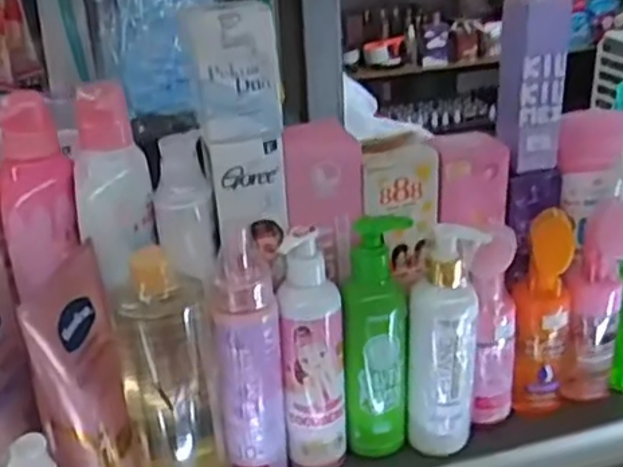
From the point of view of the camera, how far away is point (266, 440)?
569 millimetres

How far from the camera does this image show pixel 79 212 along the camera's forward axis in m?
0.530

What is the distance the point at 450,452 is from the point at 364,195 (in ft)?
0.690

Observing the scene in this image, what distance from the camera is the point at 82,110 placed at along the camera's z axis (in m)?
0.522

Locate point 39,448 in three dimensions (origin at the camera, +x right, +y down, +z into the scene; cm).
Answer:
(-15.7, 12.4, 45.1)

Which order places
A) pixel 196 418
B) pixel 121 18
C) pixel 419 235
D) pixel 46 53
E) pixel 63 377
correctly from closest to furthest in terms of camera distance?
pixel 63 377, pixel 196 418, pixel 419 235, pixel 121 18, pixel 46 53

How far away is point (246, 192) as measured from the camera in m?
0.557

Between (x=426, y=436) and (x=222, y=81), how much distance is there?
1.006 feet

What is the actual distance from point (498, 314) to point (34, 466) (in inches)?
13.65

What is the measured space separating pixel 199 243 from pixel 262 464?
169mm

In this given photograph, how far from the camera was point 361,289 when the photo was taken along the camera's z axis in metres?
0.564

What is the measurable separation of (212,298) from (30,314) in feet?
0.392

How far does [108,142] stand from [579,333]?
40.0 cm

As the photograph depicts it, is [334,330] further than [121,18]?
No

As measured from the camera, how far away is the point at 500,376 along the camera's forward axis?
2.070 feet

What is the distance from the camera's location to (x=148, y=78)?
2.591 ft

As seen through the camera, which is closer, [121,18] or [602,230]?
[602,230]

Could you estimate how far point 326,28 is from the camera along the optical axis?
95.3 cm

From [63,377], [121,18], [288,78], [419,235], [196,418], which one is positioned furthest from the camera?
[288,78]

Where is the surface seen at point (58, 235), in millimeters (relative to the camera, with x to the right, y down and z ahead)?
(-171, 2, 531)

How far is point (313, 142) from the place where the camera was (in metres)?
0.560

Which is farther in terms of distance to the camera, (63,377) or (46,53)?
(46,53)

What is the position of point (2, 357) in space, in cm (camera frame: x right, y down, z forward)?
(-20.1, 8.1, 50.8)
